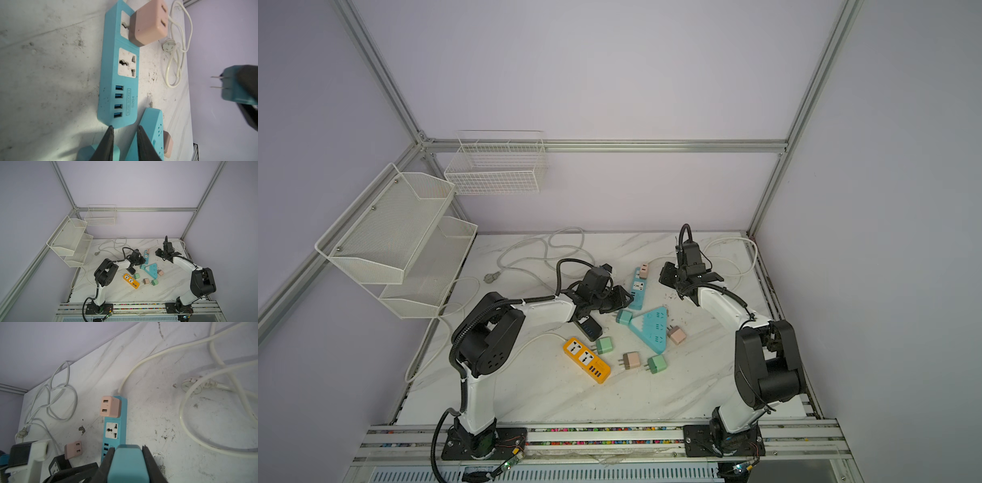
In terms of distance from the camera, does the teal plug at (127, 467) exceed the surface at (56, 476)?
nope
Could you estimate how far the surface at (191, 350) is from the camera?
approx. 20.8 centimetres
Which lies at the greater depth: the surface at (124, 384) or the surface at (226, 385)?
the surface at (124, 384)
